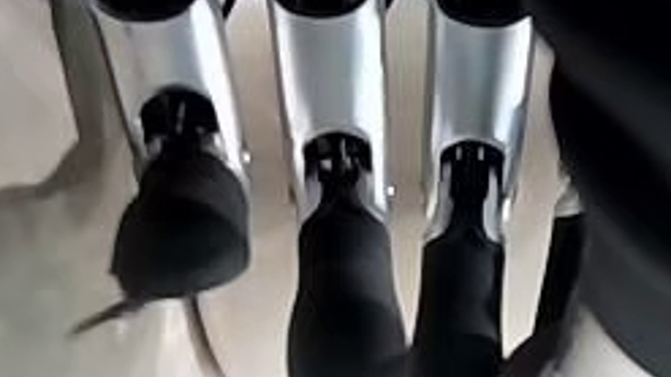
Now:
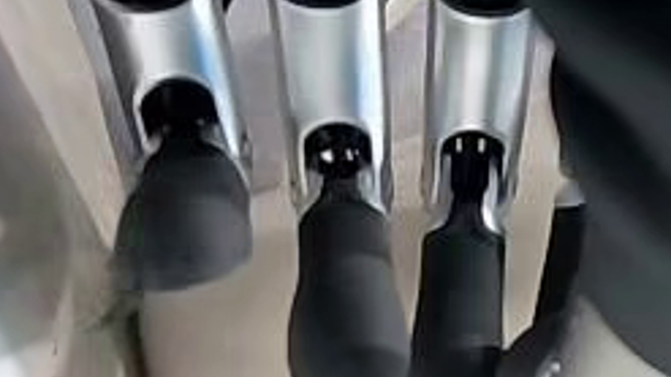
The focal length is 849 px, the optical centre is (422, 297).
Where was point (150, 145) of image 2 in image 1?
on the gripper
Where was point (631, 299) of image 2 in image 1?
on the gripper
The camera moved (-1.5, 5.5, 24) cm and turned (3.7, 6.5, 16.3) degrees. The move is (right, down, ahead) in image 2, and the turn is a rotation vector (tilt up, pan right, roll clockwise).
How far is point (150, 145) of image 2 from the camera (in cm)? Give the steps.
Match in image 1: it moves with the camera, so can't triangulate
Depth by eye ≈ 12.7 cm
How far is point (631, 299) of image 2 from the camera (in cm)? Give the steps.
Match in image 1: it moves with the camera, so can't triangulate
Depth by eye ≈ 8.5 cm
